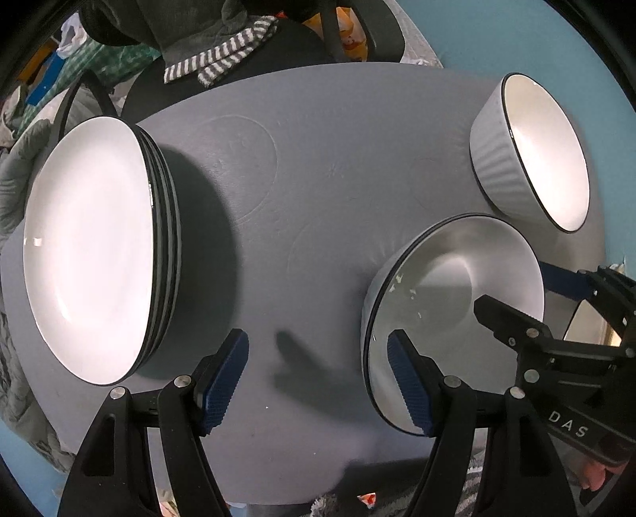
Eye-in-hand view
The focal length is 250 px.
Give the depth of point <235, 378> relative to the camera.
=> 9.1 centimetres
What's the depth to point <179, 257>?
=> 11.4 centimetres
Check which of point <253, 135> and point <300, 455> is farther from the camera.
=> point <300, 455>
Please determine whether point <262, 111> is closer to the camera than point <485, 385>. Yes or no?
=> yes
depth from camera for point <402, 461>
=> 16.8 centimetres
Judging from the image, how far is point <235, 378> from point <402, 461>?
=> 19.4 centimetres
